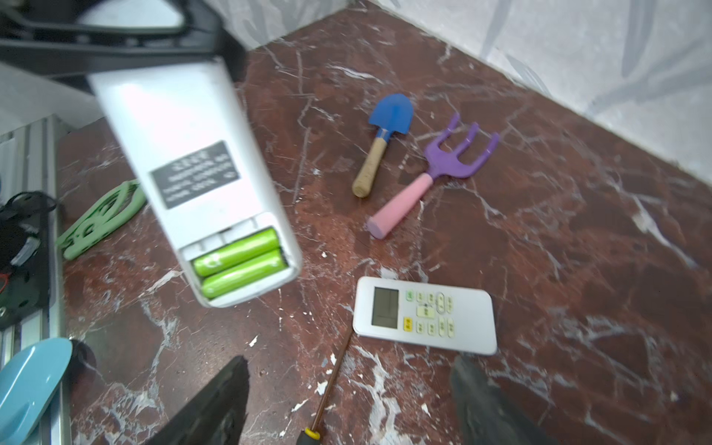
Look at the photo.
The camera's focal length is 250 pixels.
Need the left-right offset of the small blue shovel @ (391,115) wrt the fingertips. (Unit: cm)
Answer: right 7.5cm
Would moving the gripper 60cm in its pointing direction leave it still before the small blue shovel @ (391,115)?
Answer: nope
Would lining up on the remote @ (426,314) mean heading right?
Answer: yep
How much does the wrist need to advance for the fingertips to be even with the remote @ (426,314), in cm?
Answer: 11.6cm
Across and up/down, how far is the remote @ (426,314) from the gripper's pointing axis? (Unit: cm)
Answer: right 7.9cm; down 9.3cm
